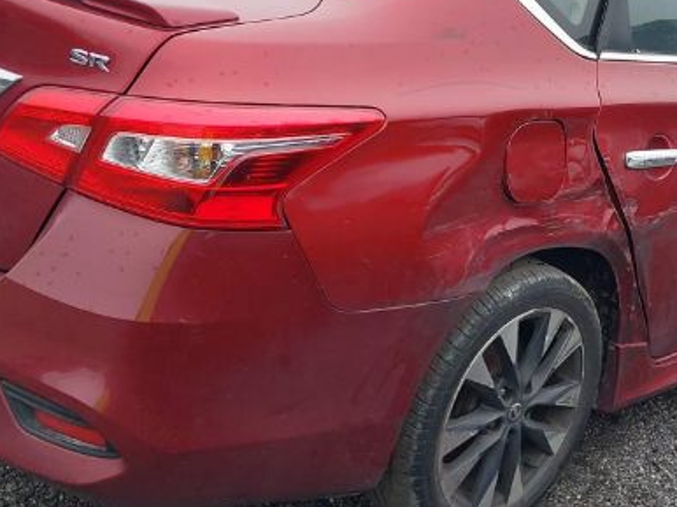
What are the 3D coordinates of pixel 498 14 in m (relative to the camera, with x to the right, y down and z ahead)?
(0.33, -0.50, 2.45)

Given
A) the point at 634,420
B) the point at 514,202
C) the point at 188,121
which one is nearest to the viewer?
the point at 188,121

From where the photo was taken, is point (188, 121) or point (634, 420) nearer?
point (188, 121)

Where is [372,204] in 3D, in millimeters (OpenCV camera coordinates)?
(63, -91, 2193)

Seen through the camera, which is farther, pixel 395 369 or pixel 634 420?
pixel 634 420

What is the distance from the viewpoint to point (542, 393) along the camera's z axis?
2.74 meters

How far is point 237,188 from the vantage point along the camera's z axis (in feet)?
6.80

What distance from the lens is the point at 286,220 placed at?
2106mm

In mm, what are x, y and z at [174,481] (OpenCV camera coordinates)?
(-292, 412, 2238)

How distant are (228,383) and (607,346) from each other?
112 cm

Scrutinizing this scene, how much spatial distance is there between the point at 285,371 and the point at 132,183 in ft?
1.44

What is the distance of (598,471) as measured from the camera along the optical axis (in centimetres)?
315

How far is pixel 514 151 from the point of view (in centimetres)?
241

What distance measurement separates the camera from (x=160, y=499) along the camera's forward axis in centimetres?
226

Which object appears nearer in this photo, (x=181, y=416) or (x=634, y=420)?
(x=181, y=416)

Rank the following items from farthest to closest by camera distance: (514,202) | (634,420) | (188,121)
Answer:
(634,420) → (514,202) → (188,121)

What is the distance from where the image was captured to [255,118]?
2.07 m

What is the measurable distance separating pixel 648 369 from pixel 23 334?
62.5 inches

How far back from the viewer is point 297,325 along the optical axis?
2184 millimetres

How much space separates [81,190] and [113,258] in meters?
0.13

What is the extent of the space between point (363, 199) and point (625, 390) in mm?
1150

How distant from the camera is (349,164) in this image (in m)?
2.16

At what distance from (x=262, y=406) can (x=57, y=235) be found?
0.47 m
